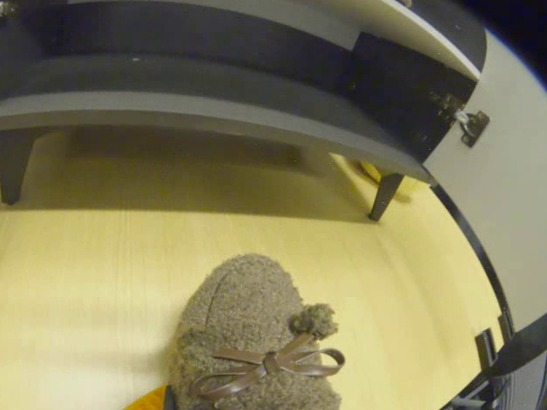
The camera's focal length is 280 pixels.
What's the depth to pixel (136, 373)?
0.13 m.

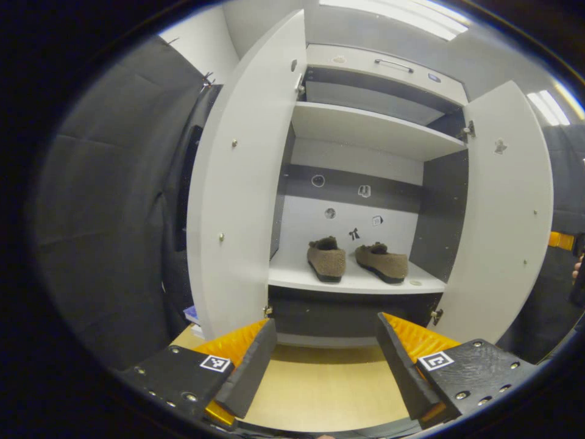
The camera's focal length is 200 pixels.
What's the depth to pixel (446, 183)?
0.46 m.

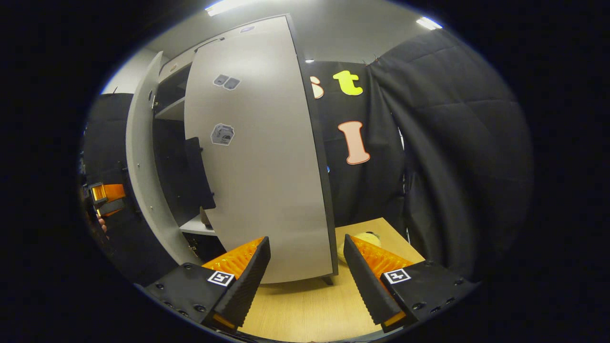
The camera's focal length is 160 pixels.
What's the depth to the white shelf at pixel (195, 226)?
0.38 m.

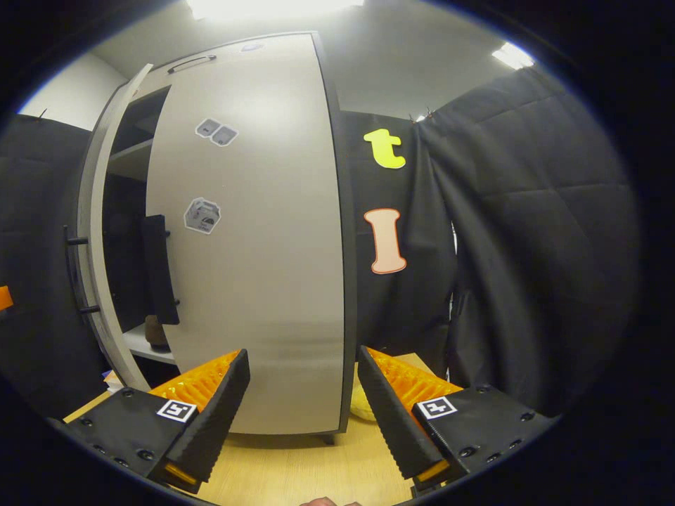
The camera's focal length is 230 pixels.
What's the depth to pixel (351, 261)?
0.27 m.

